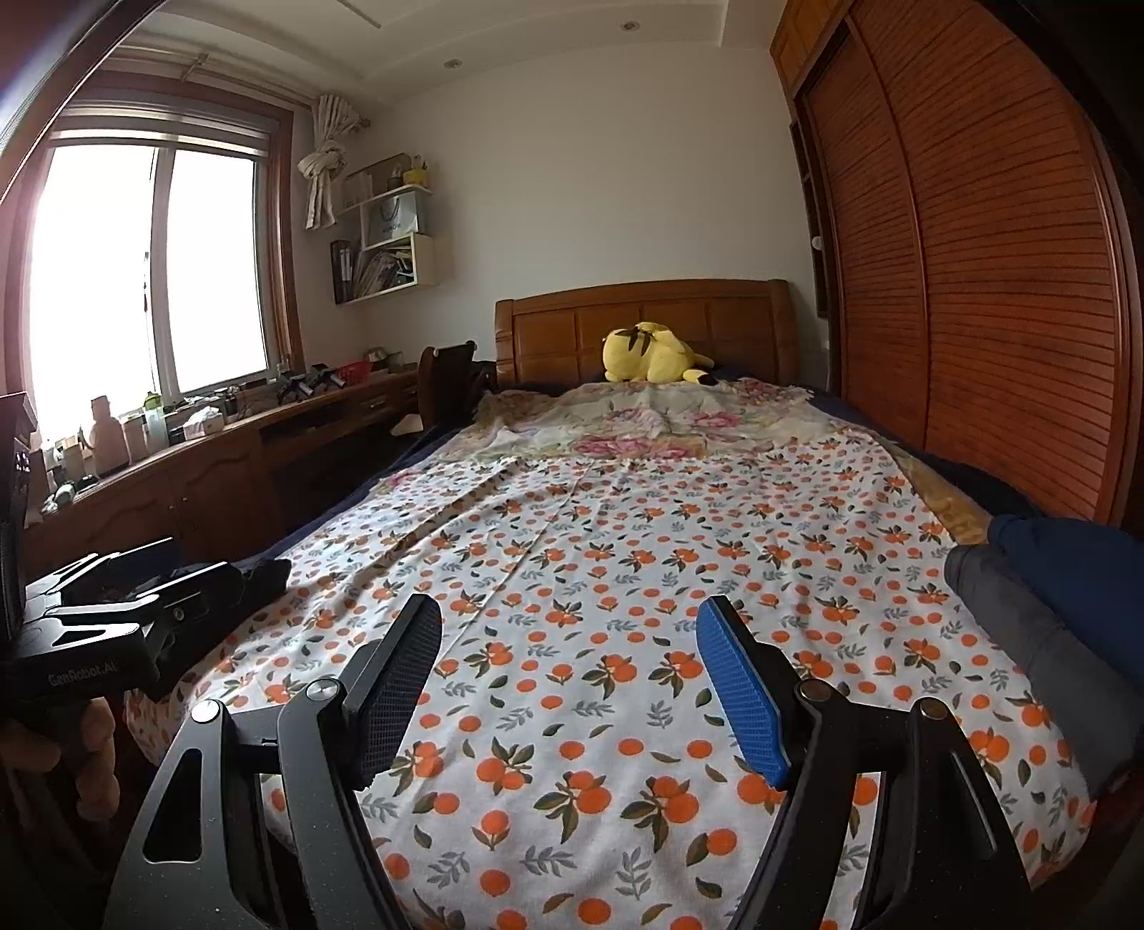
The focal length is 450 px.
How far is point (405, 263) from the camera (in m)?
1.932
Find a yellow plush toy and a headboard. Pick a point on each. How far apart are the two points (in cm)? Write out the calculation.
Yellow plush toy: pixel (641, 353), depth ≈ 176.3 cm
Headboard: pixel (550, 337), depth ≈ 203.0 cm
Offset in the image plane ≈ 42.3 cm
Depth offset = 203.0 - 176.3 = 26.7 cm
Straight-line distance = sqrt(offset in the image plane^2 + depth offset^2) = sqrt(42.3^2 + 26.7^2) = 50.0 cm
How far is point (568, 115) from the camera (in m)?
1.691
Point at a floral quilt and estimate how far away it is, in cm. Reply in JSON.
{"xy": [570, 780], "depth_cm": 22.0}
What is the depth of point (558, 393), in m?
1.886
